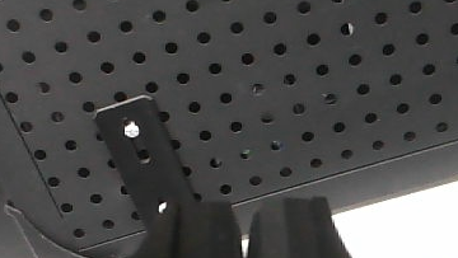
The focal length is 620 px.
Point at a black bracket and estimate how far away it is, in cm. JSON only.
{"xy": [130, 126], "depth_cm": 29.7}
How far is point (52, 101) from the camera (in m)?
0.29
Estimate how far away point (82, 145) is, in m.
0.30
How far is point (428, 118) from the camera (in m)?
0.30
